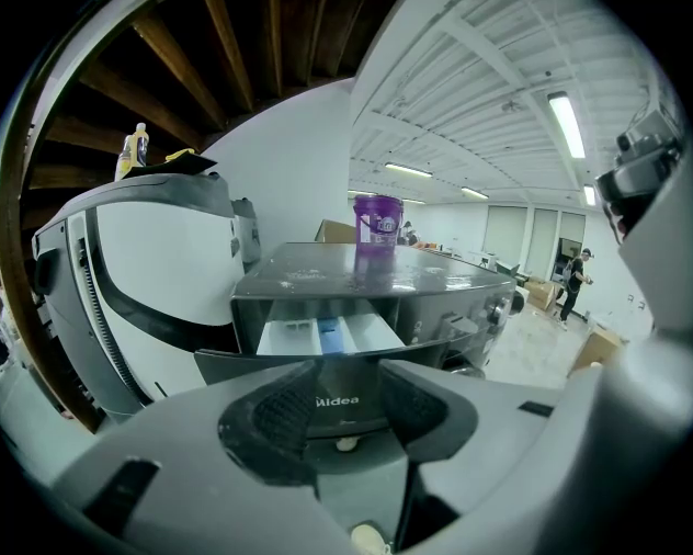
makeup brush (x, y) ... No makeup brush in this image.
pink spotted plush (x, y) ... Pink spotted plush not visible.
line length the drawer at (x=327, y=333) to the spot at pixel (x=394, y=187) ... 624.5 cm.
